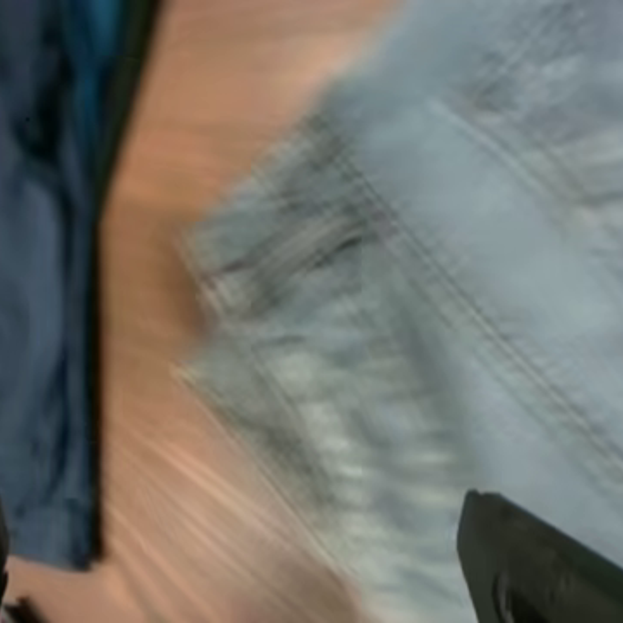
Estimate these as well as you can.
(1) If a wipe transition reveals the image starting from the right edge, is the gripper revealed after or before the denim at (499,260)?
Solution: after
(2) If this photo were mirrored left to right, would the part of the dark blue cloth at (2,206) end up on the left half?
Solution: no
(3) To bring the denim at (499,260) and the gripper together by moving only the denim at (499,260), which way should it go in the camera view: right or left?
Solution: left
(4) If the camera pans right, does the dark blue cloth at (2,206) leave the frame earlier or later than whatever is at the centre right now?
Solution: earlier
